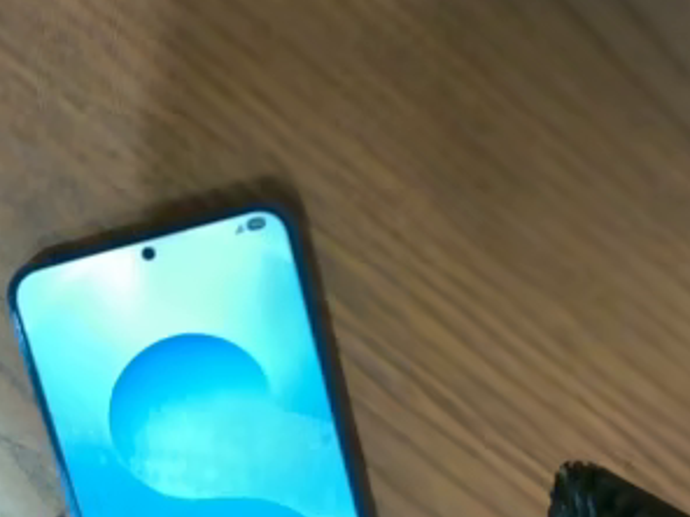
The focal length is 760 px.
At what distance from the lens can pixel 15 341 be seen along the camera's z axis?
0.189 metres

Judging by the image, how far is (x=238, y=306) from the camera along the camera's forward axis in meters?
0.197

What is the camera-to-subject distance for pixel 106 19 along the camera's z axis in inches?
7.26

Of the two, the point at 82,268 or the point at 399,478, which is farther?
the point at 399,478

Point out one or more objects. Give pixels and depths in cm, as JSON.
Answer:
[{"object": "phone", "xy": [192, 443], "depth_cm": 19.9}]

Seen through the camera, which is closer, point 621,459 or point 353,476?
point 353,476

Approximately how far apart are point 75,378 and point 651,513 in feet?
0.463

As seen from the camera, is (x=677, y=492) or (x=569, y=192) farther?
(x=677, y=492)

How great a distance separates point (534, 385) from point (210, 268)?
0.331 ft

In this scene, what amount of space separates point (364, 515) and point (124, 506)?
6.6 centimetres

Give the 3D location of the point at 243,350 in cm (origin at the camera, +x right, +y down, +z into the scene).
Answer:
(-2.7, 2.4, 19.9)

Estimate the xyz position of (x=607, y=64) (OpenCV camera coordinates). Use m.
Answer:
(0.070, -0.054, 0.224)

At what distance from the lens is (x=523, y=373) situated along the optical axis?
0.230 metres

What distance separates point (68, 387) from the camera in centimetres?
18.7

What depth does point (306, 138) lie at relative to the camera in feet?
0.668

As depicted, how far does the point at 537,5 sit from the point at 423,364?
10.3 centimetres

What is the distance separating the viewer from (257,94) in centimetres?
19.8

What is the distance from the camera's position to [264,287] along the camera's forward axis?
19.8 centimetres
